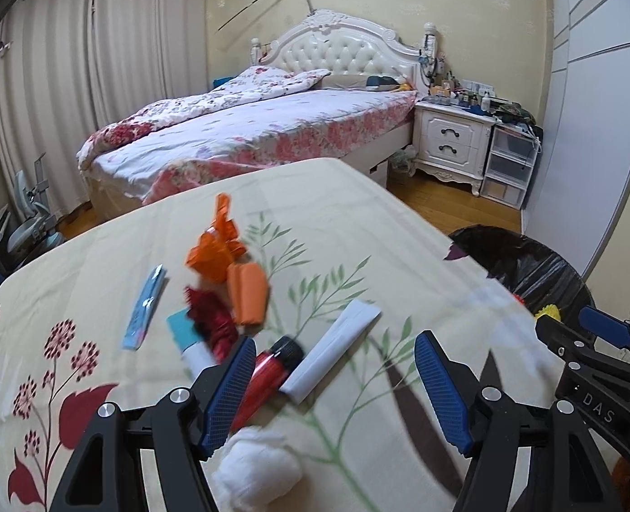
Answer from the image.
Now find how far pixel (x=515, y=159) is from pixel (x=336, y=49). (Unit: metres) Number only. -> 1.692
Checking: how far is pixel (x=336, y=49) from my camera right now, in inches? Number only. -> 75.0
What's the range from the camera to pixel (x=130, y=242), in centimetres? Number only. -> 32.1
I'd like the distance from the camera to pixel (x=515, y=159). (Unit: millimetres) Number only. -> 1365
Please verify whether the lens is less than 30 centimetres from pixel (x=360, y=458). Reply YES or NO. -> YES.
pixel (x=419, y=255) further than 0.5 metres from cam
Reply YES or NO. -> NO.
